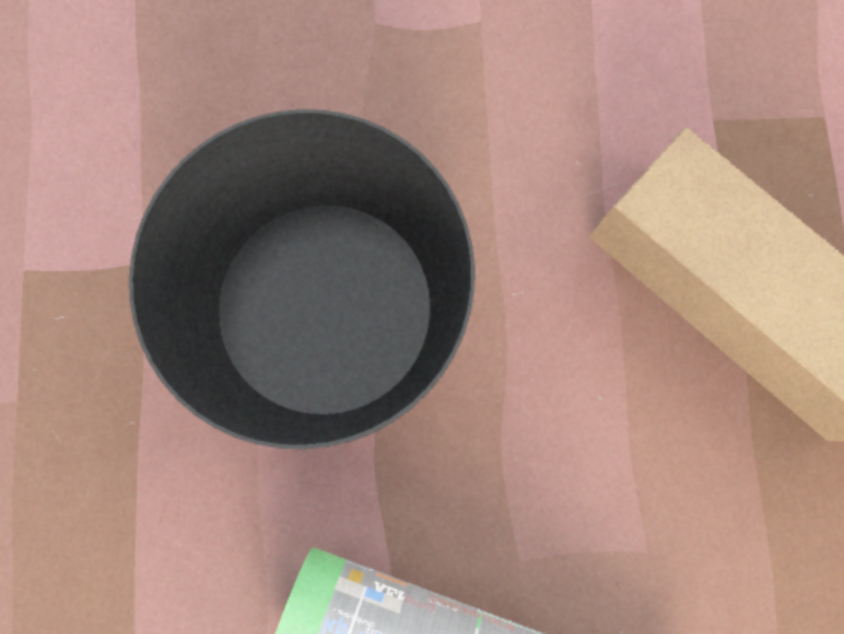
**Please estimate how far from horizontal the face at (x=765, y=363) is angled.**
90 degrees

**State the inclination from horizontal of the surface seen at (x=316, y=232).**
0 degrees

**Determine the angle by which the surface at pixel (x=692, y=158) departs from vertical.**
90 degrees

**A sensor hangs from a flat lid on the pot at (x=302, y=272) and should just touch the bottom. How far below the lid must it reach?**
0.080 meters

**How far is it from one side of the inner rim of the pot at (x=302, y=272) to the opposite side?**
0.126 meters

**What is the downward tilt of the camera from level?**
81 degrees

